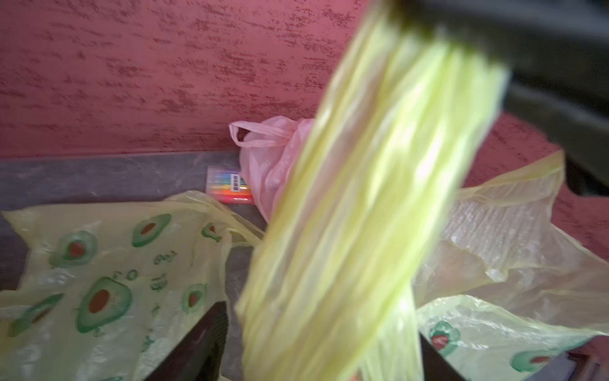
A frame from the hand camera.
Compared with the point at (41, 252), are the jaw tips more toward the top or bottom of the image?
bottom

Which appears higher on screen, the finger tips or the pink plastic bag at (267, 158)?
the pink plastic bag at (267, 158)

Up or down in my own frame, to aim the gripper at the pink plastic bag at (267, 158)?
down

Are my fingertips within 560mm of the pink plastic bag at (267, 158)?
yes

